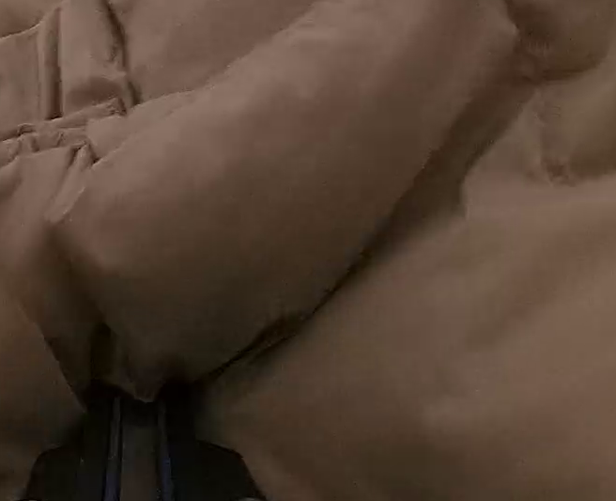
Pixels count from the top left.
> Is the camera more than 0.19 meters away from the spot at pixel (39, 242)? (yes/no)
No.
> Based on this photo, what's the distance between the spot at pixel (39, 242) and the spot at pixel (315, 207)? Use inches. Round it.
2 inches.
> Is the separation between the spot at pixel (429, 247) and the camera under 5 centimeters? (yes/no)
No.
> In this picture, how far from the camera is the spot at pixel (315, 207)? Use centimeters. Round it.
10 centimeters.
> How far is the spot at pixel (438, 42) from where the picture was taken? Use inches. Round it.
4 inches.
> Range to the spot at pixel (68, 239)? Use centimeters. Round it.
9 centimeters.
